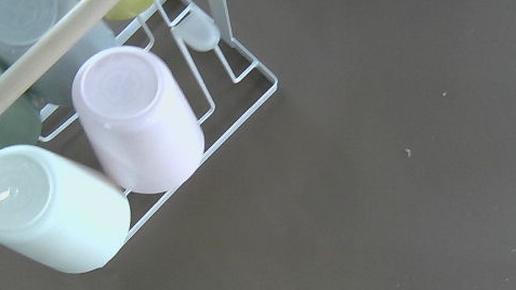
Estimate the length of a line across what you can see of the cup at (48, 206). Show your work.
Actual span ≈ 6.0 cm
Opposite edges: (27, 255), (69, 160)
Span in pixels = sqrt((69 - 27)^2 + (255 - 160)^2) = 104 px
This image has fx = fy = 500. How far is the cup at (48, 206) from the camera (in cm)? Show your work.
Depth = focal length * actual span / span in pixels = 500 * 6.0 / 104 = 28.8 cm
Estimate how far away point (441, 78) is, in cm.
44.7
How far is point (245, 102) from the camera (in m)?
0.443
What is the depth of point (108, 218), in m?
0.324
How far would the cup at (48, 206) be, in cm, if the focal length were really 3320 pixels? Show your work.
Depth = focal length * actual span / span in pixels = 3320 * 6.0 / 104 = 191.5 cm
